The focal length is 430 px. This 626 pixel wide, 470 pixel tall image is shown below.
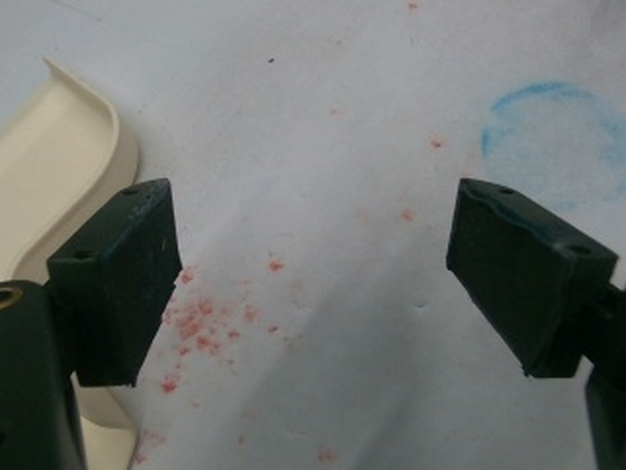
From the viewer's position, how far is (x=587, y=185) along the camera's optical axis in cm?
13.1

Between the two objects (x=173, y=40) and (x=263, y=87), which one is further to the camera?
(x=173, y=40)

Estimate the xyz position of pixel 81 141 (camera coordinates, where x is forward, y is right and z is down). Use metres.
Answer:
(0.189, -0.107, -0.043)

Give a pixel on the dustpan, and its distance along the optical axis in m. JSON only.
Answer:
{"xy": [2, 206], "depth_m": 0.183}

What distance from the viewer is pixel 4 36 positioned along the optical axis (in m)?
0.252

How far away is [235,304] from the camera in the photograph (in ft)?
0.456

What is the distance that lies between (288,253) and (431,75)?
87 mm

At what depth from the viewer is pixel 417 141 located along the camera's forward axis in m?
0.150

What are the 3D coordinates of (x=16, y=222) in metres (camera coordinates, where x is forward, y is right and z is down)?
(0.177, -0.129, -0.006)

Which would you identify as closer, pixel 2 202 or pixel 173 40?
pixel 2 202

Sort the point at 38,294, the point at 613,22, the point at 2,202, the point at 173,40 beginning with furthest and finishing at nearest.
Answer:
1. the point at 173,40
2. the point at 2,202
3. the point at 613,22
4. the point at 38,294

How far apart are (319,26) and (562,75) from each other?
98mm

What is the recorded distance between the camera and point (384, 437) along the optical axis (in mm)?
113

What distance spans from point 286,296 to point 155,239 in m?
0.053

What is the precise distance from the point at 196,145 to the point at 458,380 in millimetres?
129

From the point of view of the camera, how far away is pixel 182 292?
14.5 cm

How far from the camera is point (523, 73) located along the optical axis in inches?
6.02

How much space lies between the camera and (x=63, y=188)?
17.9 centimetres
